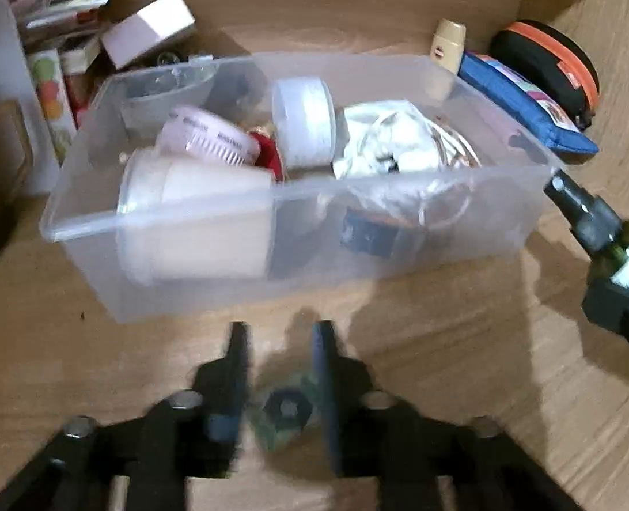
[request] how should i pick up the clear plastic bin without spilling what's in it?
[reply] keep it level, supporting both ends
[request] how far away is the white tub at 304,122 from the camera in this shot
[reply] The depth is 207 mm.
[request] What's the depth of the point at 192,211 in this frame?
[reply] It's 115 mm away.
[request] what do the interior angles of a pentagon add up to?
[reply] they add up to 540 degrees.
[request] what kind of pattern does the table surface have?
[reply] wood grain
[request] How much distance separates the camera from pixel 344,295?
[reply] 187 mm, roughly.
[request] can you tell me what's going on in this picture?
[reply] a black gripper is over a small green item on a wooden surface, with a clear plastic bin of odds and ends behind it and a few pouches and bottles around.
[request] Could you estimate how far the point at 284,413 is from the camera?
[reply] The depth is 130 mm.
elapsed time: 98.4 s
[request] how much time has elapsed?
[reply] 98.4 s
